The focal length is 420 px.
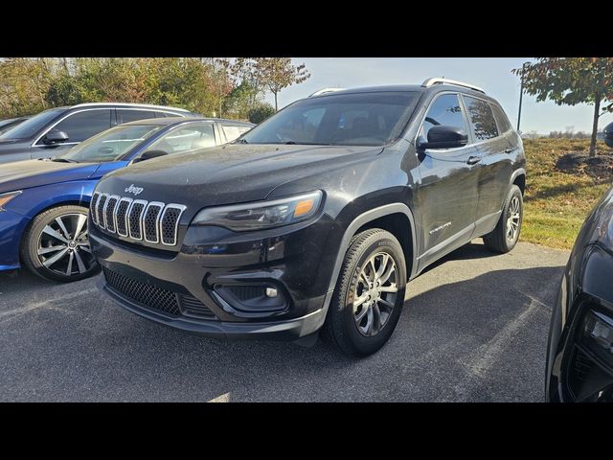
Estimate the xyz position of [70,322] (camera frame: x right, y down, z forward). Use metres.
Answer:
(-1.87, 0.73, 3.31)

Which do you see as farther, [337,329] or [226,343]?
[226,343]

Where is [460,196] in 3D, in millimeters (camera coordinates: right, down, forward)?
(1314, -282, 3564)

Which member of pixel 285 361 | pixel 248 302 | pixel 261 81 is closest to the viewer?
pixel 248 302

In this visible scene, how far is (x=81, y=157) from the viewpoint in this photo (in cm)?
480

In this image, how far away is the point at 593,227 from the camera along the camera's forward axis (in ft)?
5.90

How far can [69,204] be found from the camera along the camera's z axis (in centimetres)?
414

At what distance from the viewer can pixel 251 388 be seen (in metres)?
2.47

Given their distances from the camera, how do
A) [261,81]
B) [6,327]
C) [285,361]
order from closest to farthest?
[285,361], [6,327], [261,81]

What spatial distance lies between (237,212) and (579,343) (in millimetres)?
1580

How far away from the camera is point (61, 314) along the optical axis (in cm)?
344

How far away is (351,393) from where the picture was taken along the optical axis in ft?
7.88

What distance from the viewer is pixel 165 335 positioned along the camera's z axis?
307 cm

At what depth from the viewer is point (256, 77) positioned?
71.7 ft

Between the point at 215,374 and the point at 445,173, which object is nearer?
the point at 215,374

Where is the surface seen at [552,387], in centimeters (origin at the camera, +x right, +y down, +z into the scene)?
(90, 57, 152)

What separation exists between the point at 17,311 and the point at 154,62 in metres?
18.4

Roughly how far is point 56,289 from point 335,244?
10.1 ft

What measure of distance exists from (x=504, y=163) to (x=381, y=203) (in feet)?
8.20

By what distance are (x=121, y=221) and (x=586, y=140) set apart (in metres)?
14.7

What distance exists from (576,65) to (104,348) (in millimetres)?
10280

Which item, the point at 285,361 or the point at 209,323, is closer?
the point at 209,323

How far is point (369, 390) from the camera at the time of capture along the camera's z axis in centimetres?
242
